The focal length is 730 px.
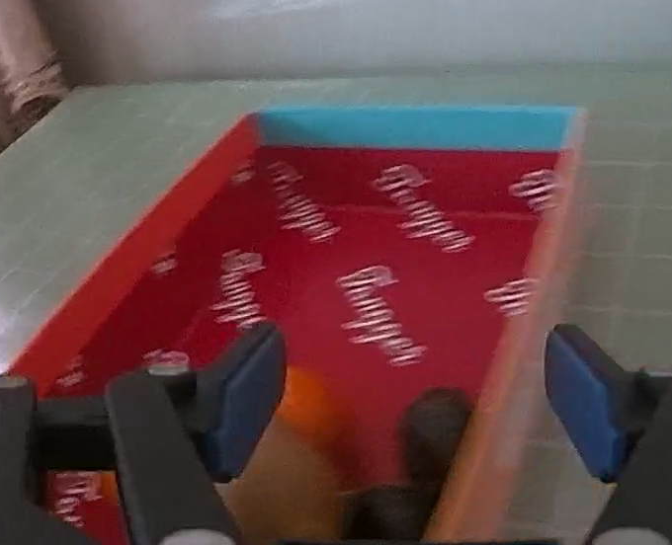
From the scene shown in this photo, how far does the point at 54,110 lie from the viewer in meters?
0.618

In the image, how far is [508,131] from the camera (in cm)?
30.7

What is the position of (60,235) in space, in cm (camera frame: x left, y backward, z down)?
(17.0, -43.4, -1.9)

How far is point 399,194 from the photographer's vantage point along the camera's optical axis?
13.96 inches

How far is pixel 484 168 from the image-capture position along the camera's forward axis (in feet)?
1.065

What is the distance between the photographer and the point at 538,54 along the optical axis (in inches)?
18.48

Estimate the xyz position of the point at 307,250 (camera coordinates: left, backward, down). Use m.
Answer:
(0.014, -0.356, -0.011)

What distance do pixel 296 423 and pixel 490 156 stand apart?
15.7 centimetres

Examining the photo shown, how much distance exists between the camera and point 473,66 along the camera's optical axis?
498mm

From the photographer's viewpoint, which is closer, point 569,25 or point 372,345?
point 372,345

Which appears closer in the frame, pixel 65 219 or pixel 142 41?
pixel 65 219

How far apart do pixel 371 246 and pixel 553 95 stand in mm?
159

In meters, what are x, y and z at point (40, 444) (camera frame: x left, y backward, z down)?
(0.038, -0.087, 0.023)

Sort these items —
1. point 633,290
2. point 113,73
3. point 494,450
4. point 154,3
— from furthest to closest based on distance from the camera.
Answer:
1. point 113,73
2. point 154,3
3. point 633,290
4. point 494,450

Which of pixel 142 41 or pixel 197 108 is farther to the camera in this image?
pixel 142 41

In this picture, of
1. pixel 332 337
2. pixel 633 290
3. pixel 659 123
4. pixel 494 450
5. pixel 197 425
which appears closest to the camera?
pixel 197 425

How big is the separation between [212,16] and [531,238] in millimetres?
376

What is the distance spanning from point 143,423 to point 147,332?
0.233m

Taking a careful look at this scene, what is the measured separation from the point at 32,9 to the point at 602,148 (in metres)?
0.532

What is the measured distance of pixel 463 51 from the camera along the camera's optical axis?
0.494 meters

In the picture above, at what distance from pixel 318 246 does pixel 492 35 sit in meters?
0.221

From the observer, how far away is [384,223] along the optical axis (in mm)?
356

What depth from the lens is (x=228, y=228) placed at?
0.354 meters
